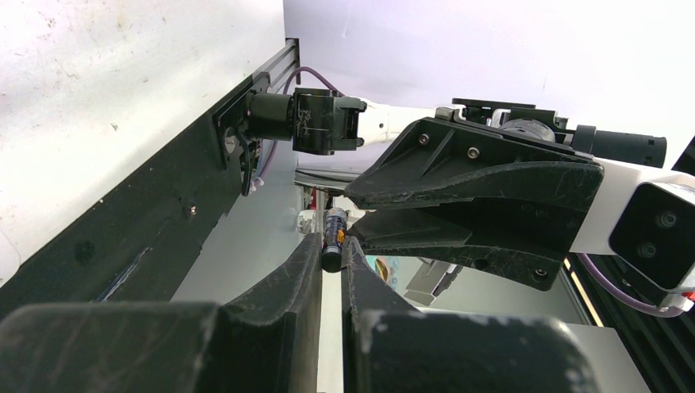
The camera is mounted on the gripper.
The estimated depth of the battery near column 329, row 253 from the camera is 5.0 in.
